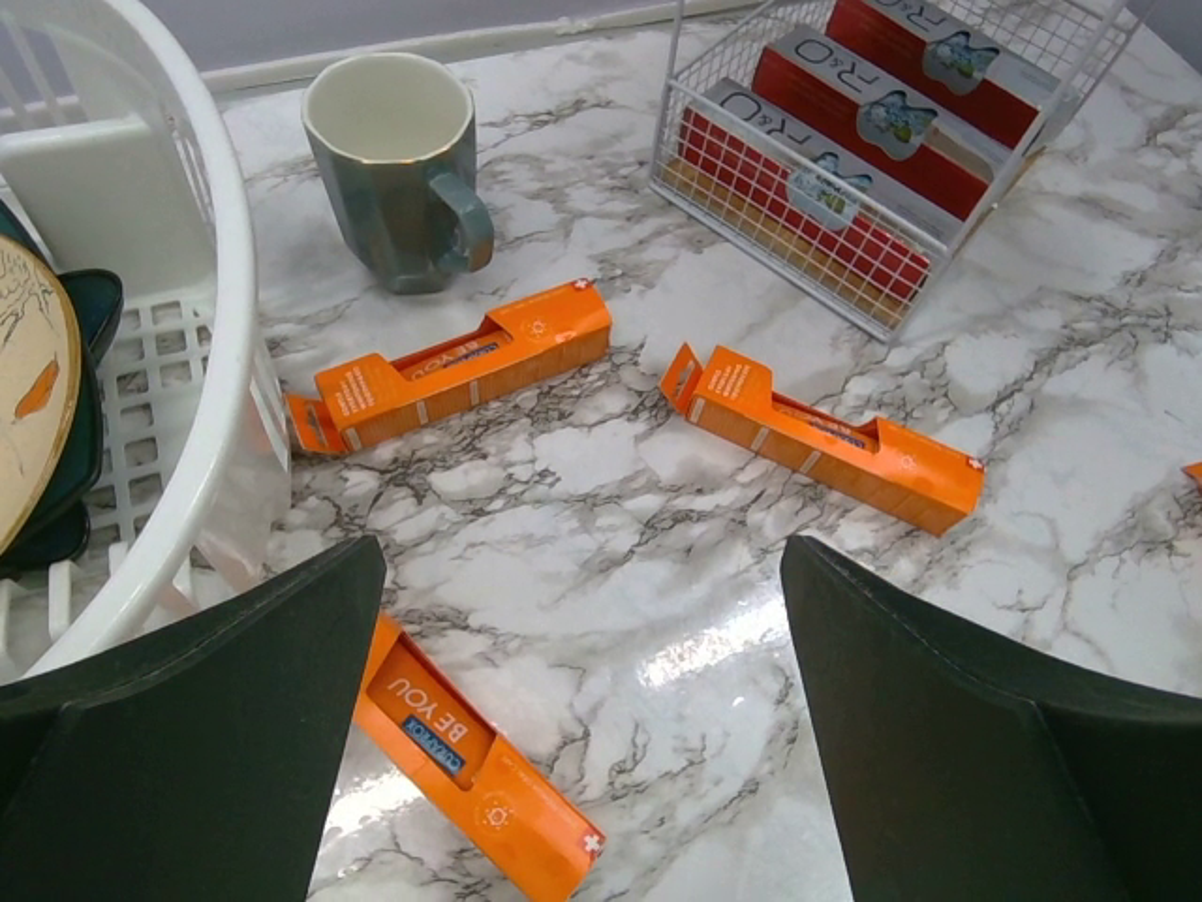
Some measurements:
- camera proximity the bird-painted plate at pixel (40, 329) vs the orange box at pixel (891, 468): The bird-painted plate
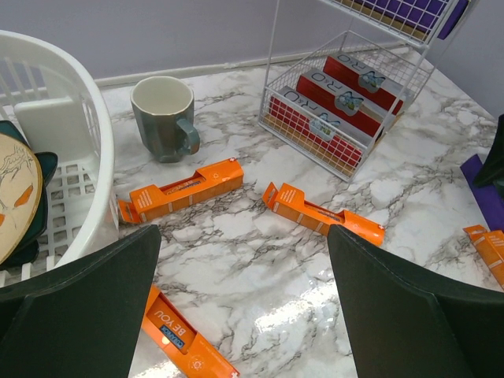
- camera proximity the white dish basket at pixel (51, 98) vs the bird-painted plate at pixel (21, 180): The bird-painted plate
